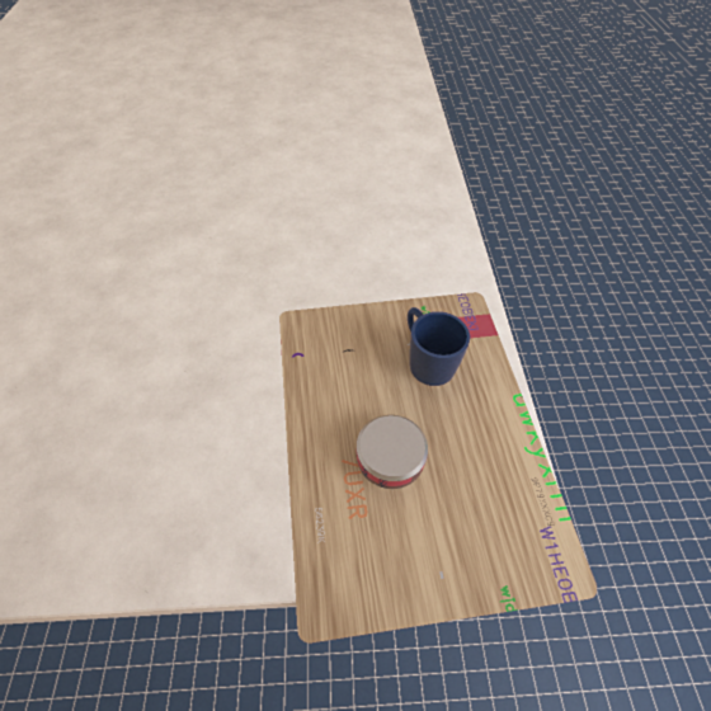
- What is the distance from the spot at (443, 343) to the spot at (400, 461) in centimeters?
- roughly 19.5 centimetres
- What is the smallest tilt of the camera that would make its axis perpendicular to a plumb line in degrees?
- roughly 55 degrees
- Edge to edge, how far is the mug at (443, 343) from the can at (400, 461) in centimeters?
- roughly 7.1 centimetres
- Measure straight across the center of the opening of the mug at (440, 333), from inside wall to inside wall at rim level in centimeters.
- roughly 6.6 centimetres
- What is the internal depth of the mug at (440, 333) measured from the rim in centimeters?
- roughly 7.2 centimetres
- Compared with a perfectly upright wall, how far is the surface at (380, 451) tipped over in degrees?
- roughly 90 degrees
